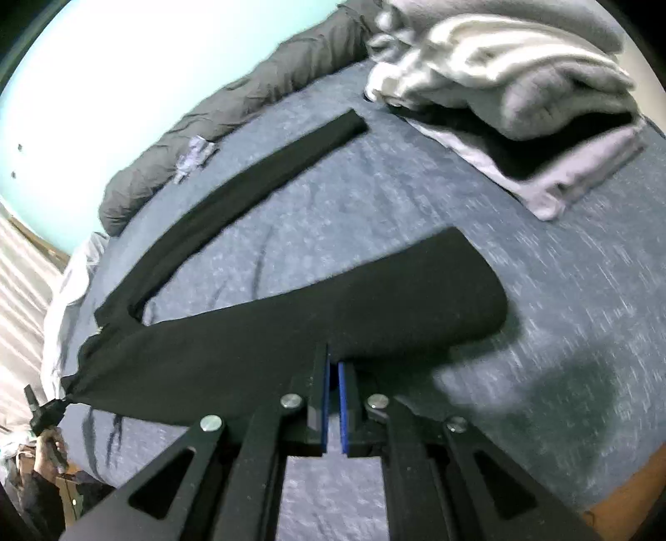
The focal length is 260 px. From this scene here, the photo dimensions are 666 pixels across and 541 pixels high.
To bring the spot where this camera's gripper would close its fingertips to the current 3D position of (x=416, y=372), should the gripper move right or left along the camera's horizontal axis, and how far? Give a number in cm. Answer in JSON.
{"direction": "right", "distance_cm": 4.6}

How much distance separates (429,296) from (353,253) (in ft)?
0.264

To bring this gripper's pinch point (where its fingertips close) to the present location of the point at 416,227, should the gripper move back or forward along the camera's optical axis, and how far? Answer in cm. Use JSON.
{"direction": "forward", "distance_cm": 4.8}

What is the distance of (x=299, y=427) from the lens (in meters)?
0.070

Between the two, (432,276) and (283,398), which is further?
(432,276)

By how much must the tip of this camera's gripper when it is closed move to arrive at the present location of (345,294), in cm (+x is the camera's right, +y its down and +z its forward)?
(0.6, -3.1, 1.8)

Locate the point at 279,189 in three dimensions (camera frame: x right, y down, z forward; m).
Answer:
(-0.063, -0.112, 0.282)

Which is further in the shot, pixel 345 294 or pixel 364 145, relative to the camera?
pixel 364 145

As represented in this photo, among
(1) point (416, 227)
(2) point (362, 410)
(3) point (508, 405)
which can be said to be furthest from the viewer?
(1) point (416, 227)

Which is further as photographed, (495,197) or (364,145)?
(364,145)

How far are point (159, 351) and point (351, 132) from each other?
30.9 cm

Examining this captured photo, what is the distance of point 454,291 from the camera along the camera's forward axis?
122 millimetres

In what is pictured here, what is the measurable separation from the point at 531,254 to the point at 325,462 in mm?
187

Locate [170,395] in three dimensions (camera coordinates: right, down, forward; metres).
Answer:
(-0.131, 0.090, 0.163)

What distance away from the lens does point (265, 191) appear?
281mm

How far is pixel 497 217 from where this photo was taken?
5.93 inches

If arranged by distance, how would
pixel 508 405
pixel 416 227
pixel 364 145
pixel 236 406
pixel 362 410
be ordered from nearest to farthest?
pixel 362 410
pixel 508 405
pixel 236 406
pixel 416 227
pixel 364 145

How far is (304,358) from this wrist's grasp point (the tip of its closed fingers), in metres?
0.019

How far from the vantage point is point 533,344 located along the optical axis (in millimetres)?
109

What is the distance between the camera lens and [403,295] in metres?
0.132

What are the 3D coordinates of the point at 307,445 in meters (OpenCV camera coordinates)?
(-0.007, 0.046, 0.063)

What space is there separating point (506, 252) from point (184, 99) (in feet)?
3.683

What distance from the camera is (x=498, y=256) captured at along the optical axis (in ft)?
0.460

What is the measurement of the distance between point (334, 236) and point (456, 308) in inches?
4.76

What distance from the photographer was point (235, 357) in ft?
0.508

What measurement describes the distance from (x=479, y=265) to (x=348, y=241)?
0.340ft

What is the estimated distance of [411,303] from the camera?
0.128 metres
